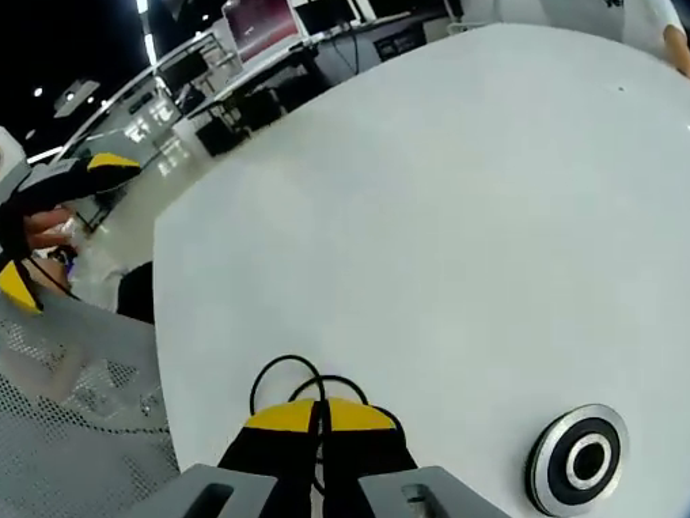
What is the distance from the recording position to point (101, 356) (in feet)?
0.556

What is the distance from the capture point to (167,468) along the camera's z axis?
0.552 feet

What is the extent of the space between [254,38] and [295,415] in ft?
2.673

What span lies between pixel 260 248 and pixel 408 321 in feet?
0.454

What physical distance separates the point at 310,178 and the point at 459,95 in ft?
0.682

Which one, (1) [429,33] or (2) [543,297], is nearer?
(2) [543,297]

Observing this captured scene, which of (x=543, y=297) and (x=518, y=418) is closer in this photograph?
(x=518, y=418)

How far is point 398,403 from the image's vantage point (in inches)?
4.38

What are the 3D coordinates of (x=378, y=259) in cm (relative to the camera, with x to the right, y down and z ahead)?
(2.0, 0.0, 17.0)

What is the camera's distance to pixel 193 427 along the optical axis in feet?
0.439

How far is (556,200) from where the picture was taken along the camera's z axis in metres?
0.143

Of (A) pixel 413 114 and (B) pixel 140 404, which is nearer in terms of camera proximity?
(B) pixel 140 404

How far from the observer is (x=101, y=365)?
0.166 metres

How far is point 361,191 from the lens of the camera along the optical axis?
222mm

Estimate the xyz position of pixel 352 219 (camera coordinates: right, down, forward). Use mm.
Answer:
(5, -28, 203)

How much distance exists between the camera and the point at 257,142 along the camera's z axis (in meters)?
0.434

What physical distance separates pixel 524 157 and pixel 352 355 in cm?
18.8

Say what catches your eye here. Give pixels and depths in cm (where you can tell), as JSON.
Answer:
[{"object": "thin black ring", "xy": [284, 378]}, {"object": "wheel", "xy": [575, 460]}, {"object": "table", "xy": [450, 184], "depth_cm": 18.9}]
